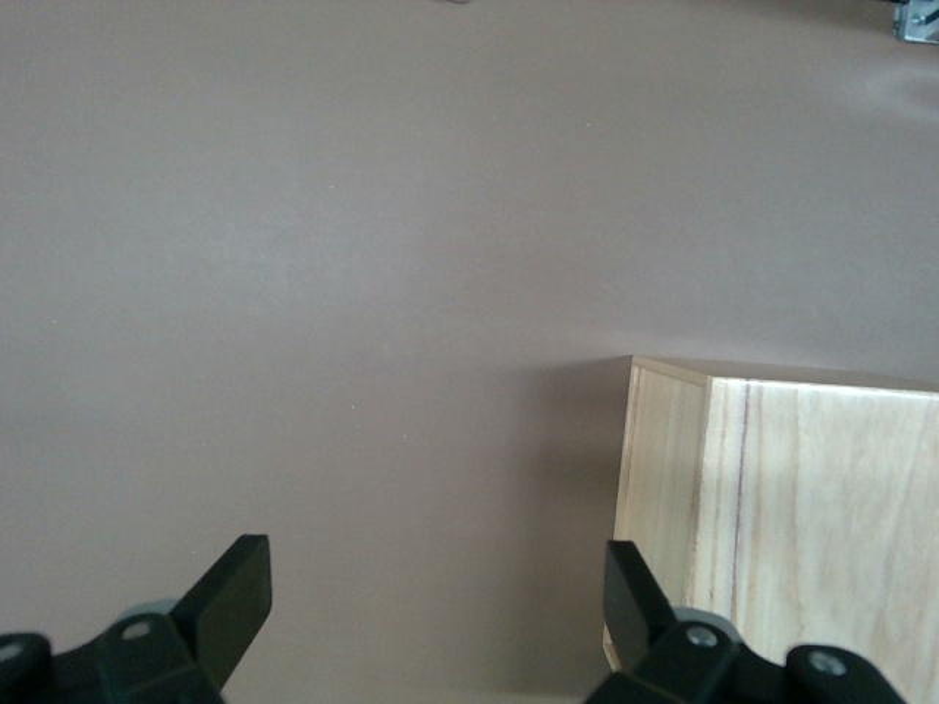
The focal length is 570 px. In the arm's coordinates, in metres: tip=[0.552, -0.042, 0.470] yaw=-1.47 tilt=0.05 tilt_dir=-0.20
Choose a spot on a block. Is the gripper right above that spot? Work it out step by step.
Block: pixel (778, 502)
Spot straight below the gripper: (459, 397)
Gap right in the image ~ 0.249 m
Gap up in the image ~ -0.065 m
Image right, in the arm's axes = (cos(yaw), sin(yaw)) = (cos(-1.47), sin(-1.47)) = (0.101, -0.995)
Image up, in the arm's axes = (-sin(yaw), cos(yaw)) = (0.995, 0.101)
Move = gap right * image right + gap up * image up = 0.249 * (0.101, -0.995) + (-0.065) * (0.995, 0.101) = (-0.040, -0.254) m
Target = tip + move = (0.552, -0.042) + (-0.040, -0.254) = (0.512, -0.296) m
Length of the move = sqrt((-0.040)**2 + (-0.254)**2) = 0.257 m
Lined up (within 0.02 m)? 0.257 >= 0.02, so no
